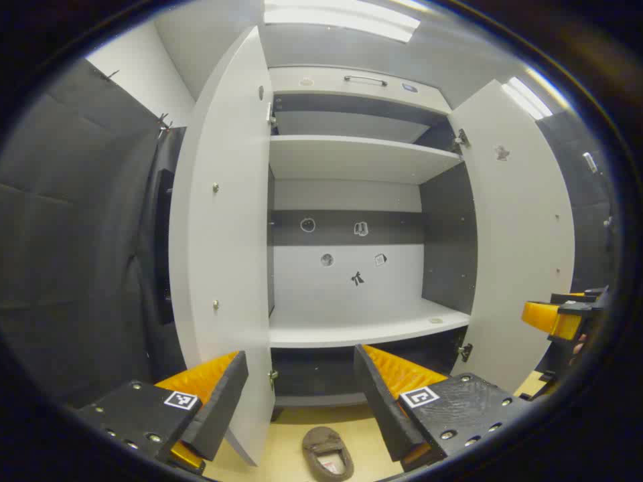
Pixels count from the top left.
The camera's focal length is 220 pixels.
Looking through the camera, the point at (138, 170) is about 0.720 metres away.
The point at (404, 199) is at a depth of 0.638 metres.
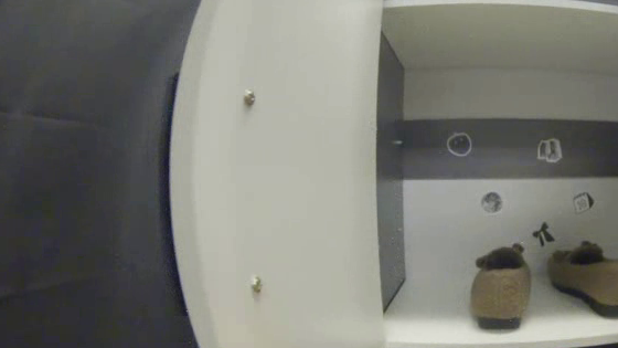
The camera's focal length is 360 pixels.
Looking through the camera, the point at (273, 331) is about 0.183 metres away.
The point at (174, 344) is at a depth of 0.841 metres.
